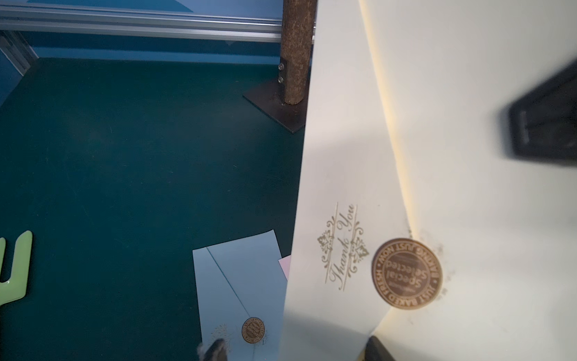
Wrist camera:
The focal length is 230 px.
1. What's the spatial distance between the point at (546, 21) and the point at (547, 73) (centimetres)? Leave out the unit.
1.3
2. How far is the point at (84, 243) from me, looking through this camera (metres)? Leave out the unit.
0.295
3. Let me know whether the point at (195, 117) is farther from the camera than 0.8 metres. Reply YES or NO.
NO
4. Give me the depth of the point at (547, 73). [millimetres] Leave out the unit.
69
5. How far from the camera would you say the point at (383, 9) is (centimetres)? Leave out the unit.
9.4
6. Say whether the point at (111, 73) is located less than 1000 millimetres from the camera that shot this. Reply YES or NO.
YES
